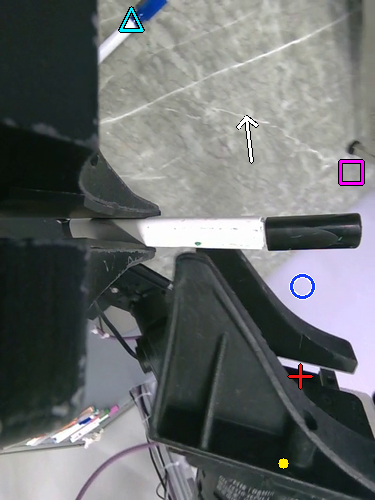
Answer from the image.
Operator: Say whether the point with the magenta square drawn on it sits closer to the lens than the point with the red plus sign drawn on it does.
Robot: No.
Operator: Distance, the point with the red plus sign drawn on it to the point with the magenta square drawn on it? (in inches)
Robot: 19.6 in.
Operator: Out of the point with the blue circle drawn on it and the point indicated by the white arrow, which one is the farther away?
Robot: The point with the blue circle drawn on it.
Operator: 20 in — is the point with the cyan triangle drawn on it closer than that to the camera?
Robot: Yes.
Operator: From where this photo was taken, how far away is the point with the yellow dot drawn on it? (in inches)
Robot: 4.6 in.
